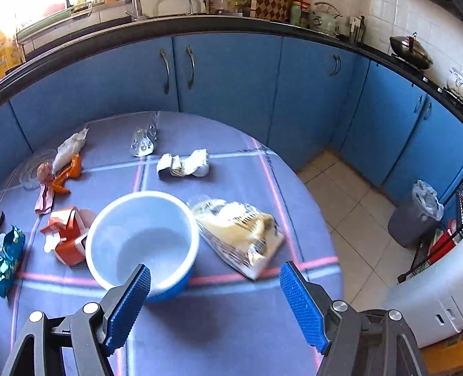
Q: Depth ordering question: the spot at pixel (x=341, y=77) in front of the spot at pixel (x=270, y=375) relative to the camera?
A: nope
Q: Which of these is closer to the viewer: the orange carton at (x=66, y=237) or the pink wrapper at (x=44, y=191)?
A: Looks like the orange carton.
Q: What's the additional depth of the yellow snack bag at (x=239, y=234) compared with the table at (x=215, y=335) (centimeters)?
A: About 4 centimeters.
